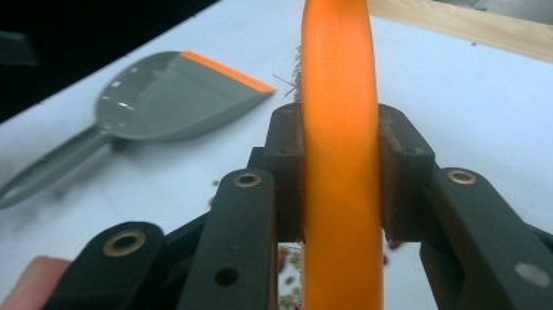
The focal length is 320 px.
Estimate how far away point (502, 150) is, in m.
0.25
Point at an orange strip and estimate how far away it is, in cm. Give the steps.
Position in the image: (343, 254)
Endpoints: (305, 133), (377, 133)
Size in the image = 377 - 305 = 72 px
Physical size ≈ 2.0 cm
Depth = focal length · physical size / size in the image = 320 · 2.0 / 72 = 8.9 cm
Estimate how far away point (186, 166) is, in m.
0.30
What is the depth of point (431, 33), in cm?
37.7
